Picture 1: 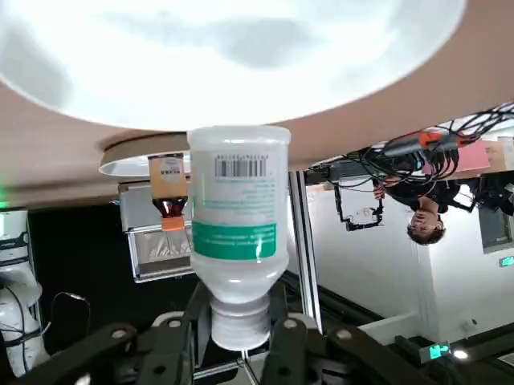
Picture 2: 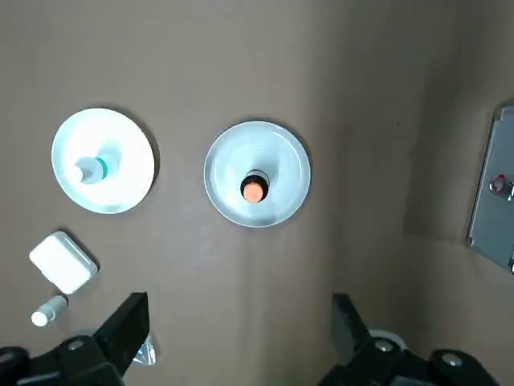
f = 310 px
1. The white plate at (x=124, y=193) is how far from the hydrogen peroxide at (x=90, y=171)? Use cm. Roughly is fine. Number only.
8
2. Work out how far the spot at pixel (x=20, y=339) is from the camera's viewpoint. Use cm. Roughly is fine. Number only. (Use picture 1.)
114
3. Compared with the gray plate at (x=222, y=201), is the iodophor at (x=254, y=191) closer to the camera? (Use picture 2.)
Yes
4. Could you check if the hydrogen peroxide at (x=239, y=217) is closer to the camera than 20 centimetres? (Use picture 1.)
Yes
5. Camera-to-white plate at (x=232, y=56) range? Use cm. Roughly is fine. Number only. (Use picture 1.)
16
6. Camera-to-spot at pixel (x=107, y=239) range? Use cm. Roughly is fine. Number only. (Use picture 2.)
59
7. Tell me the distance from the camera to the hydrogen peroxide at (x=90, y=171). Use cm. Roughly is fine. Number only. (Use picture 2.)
50
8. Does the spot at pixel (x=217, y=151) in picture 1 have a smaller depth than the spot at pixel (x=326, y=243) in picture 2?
Yes
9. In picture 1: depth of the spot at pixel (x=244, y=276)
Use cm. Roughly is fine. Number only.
13
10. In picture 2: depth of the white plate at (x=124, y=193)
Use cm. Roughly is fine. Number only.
56
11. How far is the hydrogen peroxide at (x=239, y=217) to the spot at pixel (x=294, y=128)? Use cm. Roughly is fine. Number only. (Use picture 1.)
27
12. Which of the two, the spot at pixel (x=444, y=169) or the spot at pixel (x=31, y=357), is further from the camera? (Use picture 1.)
spot at pixel (x=31, y=357)
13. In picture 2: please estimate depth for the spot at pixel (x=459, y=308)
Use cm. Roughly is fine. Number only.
60
